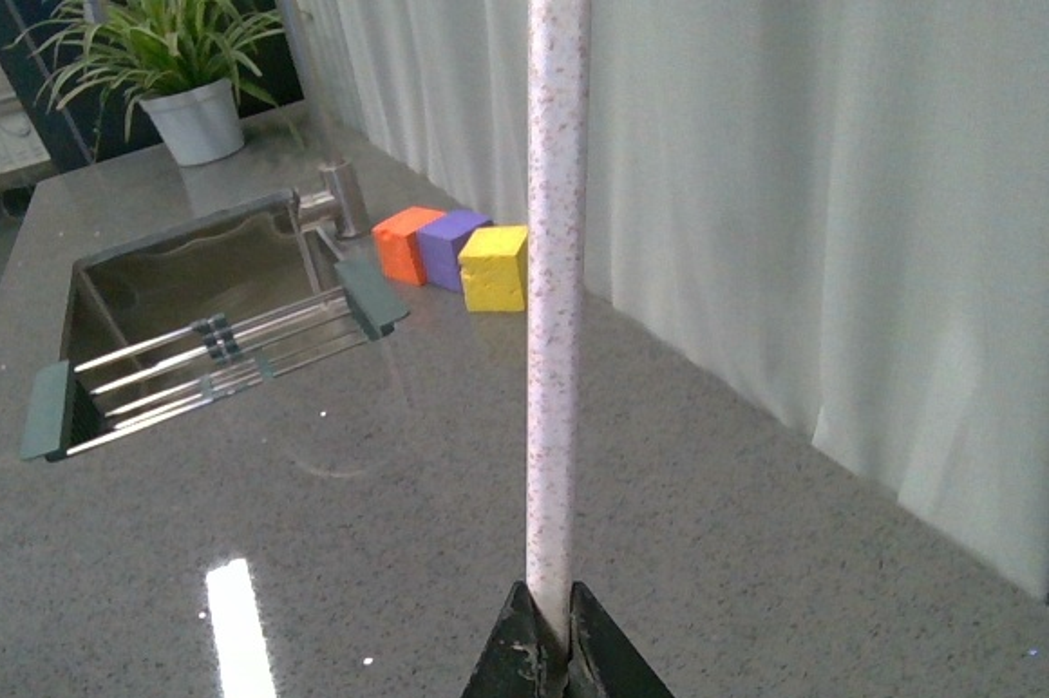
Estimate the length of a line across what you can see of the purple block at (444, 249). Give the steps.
Actual size ~ 8.4 cm
Edges: (430, 282), (462, 209)
Apparent size = sqrt((462 - 430)**2 + (282 - 209)**2) = 80 px
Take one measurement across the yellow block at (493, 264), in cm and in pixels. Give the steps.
Actual size ~ 8.3 cm
Edges: (493, 226), (493, 310)
Apparent size = 310 - 226 = 84 px
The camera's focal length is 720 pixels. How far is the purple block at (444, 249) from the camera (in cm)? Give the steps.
Distance from the camera = focal length * actual size / apparent size = 720 * 8.4 / 80 = 75.6 cm
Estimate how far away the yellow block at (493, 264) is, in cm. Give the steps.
Distance from the camera = focal length * actual size / apparent size = 720 * 8.3 / 84 = 71.1 cm
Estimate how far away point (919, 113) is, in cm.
33.3
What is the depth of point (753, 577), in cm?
40.4
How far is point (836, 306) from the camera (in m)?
0.426
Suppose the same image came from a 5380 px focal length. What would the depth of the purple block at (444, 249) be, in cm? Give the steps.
Distance from the camera = focal length * actual size / apparent size = 5380 * 8.4 / 80 = 564.9 cm
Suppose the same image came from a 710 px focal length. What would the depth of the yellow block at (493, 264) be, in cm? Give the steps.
Distance from the camera = focal length * actual size / apparent size = 710 * 8.3 / 84 = 70.2 cm
